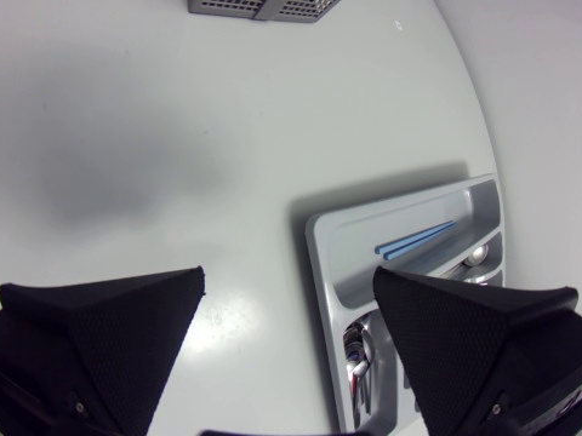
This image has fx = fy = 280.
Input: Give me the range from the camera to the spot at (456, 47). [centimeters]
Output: 46.4 centimeters
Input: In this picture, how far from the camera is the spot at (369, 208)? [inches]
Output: 8.8 inches
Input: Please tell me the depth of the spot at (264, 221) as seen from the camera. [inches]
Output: 8.6 inches
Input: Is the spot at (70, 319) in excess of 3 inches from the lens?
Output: No
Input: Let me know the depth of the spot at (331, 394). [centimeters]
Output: 24.4 centimeters
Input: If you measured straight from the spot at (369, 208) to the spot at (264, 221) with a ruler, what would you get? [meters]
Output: 0.086 meters
